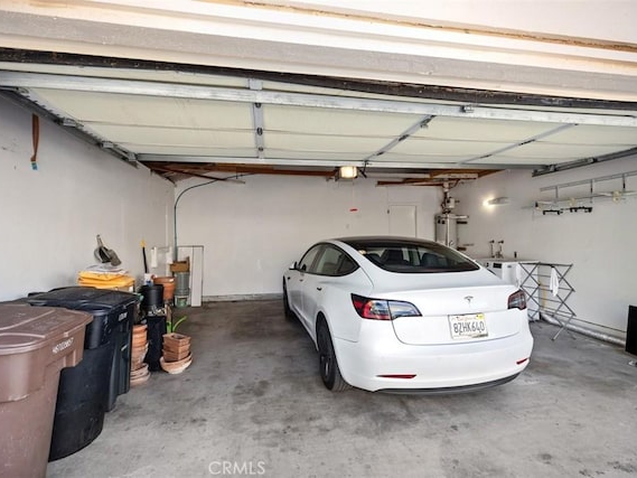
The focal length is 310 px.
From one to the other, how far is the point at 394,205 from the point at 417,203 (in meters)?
0.60

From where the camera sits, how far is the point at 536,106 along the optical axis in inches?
88.4

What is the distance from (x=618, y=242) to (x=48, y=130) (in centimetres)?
640

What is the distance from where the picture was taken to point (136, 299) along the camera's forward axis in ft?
8.17

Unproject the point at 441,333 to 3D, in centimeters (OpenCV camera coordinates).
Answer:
(81, 62, 202)

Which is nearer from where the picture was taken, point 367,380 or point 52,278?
point 367,380

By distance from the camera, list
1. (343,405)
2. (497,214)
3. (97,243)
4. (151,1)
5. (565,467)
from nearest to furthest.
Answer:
(151,1)
(565,467)
(343,405)
(97,243)
(497,214)

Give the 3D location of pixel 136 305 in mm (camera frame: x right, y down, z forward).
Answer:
(-1500, 545, 2580)

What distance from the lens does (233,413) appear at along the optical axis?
2.33 meters

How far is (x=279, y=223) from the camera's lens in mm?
6851

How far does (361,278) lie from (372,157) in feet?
6.78

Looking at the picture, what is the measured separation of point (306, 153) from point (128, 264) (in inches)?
109

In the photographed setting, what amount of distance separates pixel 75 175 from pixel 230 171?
10.4 feet

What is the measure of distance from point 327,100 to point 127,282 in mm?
2508

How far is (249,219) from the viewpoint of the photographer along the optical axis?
6770 millimetres

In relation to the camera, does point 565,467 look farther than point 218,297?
No

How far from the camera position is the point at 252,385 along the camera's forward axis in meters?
2.77

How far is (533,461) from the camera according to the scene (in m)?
1.77

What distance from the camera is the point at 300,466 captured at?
1773 millimetres

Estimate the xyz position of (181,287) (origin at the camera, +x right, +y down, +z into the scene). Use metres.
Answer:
(-2.64, 0.94, 6.06)

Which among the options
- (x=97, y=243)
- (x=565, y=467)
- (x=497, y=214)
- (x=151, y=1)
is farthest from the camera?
(x=497, y=214)

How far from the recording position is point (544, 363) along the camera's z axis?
3.18m

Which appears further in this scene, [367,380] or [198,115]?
[198,115]
